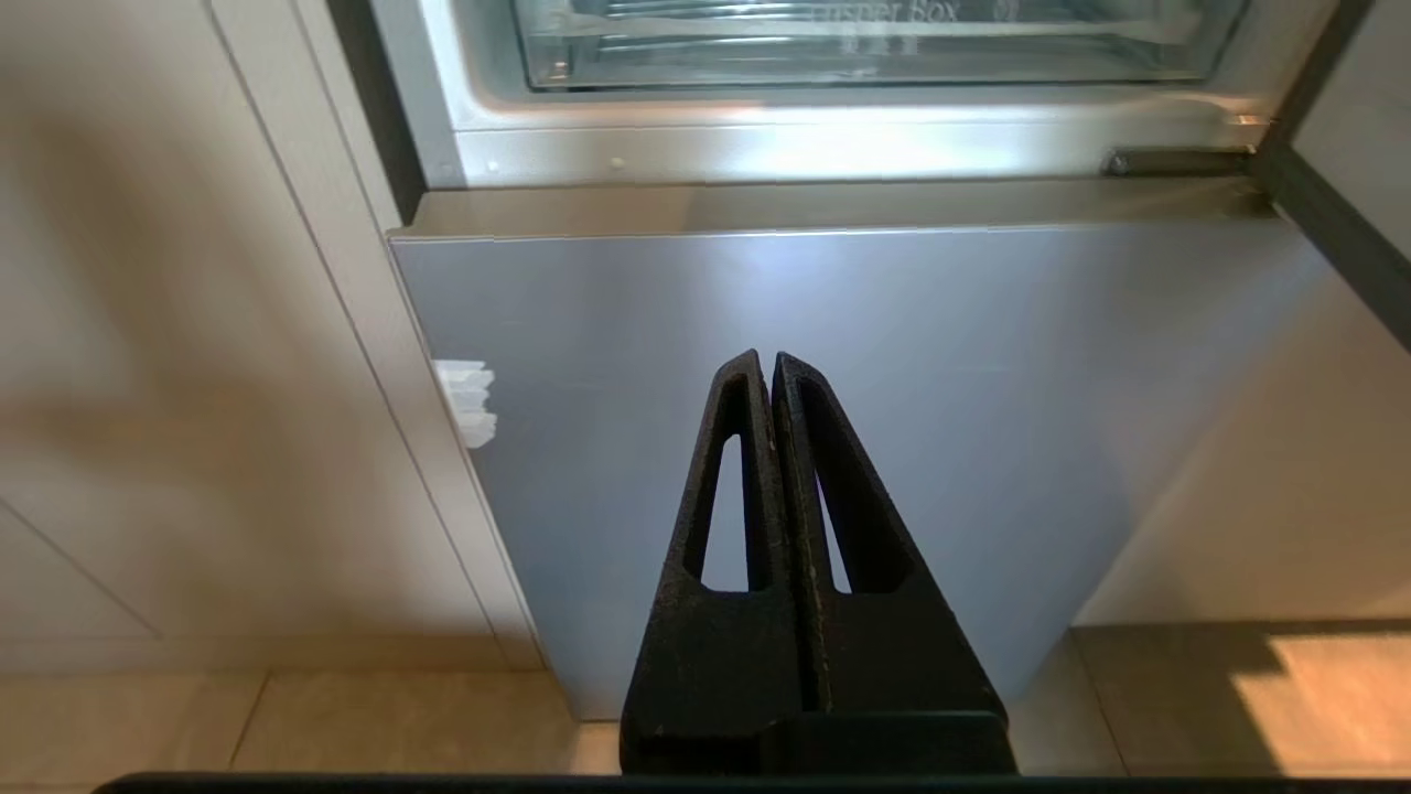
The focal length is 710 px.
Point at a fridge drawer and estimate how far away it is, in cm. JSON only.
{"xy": [871, 55], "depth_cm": 45.6}
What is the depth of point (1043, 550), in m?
0.692
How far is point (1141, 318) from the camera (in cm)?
49.0
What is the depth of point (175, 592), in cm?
85.6
